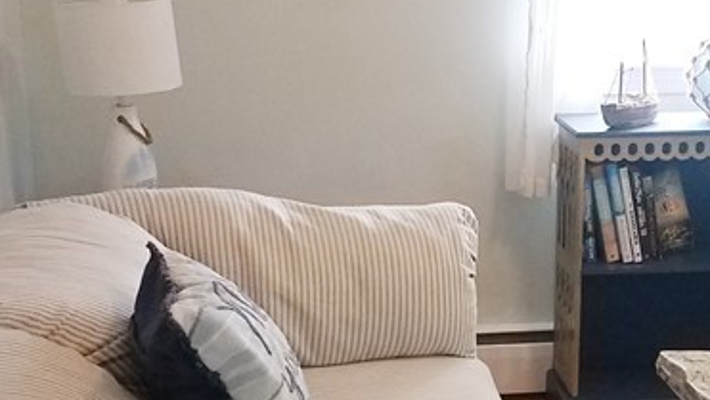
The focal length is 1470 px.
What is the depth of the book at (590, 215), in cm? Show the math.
Edges: (588, 168), (591, 262)
Actual span ≈ 22.4 cm
Span in the image = √((591 − 588)² + (262 − 168)²) = 94 px
Depth = focal length × actual span ÷ span in the image = 1470 × 22.4 ÷ 94 = 350.3 cm
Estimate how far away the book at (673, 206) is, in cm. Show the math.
Edges: (664, 168), (676, 253)
Actual span ≈ 20.3 cm
Span in the image = √((676 − 664)² + (253 − 168)²) = 86 px
Depth = focal length × actual span ÷ span in the image = 1470 × 20.3 ÷ 86 = 347.0 cm
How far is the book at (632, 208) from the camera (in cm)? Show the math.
Edges: (629, 167), (635, 263)
Actual span ≈ 22.9 cm
Span in the image = √((635 − 629)² + (263 − 167)²) = 96 px
Depth = focal length × actual span ÷ span in the image = 1470 × 22.9 ÷ 96 = 350.7 cm
